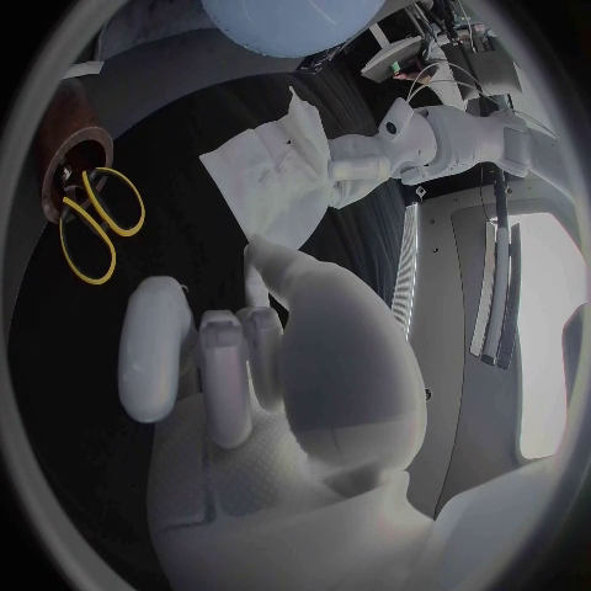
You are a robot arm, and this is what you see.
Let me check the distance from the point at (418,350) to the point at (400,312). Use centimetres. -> I get 35.2 cm.
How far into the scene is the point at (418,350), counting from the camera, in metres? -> About 1.225 m.
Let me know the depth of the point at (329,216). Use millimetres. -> Estimated at 958 mm.
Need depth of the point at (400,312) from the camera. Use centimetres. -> Around 144.1 cm.
